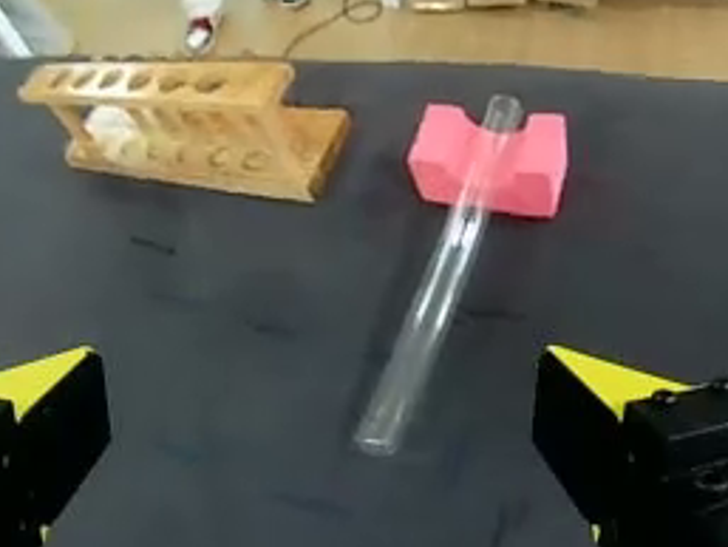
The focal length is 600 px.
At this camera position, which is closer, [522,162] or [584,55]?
[522,162]

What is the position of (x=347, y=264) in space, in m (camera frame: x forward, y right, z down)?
(0.339, -0.010, -0.005)

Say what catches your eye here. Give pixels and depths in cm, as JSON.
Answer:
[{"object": "pink block", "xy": [463, 162], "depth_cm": 31.8}, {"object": "test tube", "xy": [437, 284], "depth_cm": 28.9}, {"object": "rack", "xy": [194, 128], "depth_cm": 40.4}]

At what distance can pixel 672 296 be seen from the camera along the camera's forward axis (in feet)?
0.901

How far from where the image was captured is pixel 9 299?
39.6 centimetres

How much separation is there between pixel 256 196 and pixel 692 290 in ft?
0.883

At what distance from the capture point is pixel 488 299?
0.305 m

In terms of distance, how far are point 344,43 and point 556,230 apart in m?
1.555

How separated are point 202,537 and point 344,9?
1816 millimetres

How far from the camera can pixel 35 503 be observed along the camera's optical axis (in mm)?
84

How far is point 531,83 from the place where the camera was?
1.222ft

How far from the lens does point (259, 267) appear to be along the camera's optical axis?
1.162 ft

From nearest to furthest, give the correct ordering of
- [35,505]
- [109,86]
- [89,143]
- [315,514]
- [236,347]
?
[35,505]
[315,514]
[236,347]
[109,86]
[89,143]

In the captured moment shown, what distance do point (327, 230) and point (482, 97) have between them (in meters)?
0.137

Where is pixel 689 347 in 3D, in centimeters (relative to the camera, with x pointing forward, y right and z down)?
(25.9, 15.6, 4.3)

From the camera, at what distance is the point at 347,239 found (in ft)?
1.144

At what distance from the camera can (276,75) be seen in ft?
1.018

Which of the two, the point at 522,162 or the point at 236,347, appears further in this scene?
the point at 236,347
